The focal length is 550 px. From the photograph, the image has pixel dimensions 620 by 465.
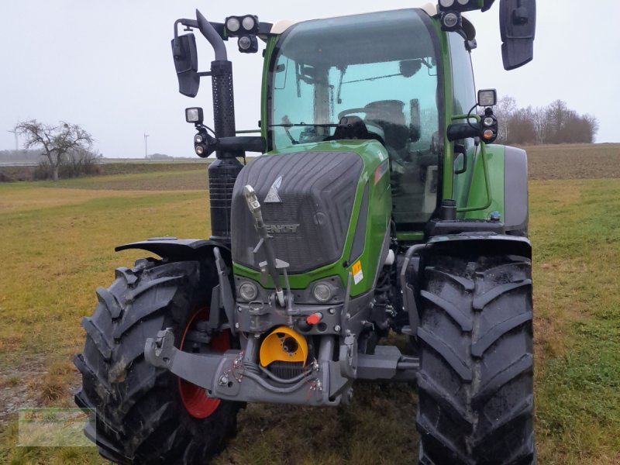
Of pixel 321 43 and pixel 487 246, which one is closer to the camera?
pixel 487 246

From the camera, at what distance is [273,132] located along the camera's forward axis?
3912mm

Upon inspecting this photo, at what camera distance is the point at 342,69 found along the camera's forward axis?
3.78 metres

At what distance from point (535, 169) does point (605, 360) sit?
24.4 metres

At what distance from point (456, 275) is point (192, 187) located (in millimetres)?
31951

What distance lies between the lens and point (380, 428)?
3422 millimetres

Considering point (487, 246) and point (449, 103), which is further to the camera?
point (449, 103)

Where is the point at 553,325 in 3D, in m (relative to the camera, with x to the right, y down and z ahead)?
(2.24, 0.85, 5.08)

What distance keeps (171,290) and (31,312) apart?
14.7ft

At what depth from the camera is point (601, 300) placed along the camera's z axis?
5613 millimetres

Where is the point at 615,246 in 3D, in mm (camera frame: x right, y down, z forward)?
(4399, 206, 7965)

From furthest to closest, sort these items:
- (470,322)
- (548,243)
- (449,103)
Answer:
(548,243)
(449,103)
(470,322)

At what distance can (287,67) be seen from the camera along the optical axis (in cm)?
388

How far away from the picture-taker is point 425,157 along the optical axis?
3.72 m

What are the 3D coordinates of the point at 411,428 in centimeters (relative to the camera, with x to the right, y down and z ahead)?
(63, 121, 342)

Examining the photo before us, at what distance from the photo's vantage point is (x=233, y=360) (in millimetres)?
2639

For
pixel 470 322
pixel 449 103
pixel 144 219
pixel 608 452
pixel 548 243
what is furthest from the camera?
pixel 144 219

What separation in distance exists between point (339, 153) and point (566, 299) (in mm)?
4035

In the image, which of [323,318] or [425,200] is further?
[425,200]

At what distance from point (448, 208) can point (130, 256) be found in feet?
26.7

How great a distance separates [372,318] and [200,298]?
99 cm

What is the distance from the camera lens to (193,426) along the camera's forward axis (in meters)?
3.03

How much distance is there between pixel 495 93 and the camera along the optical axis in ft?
11.5
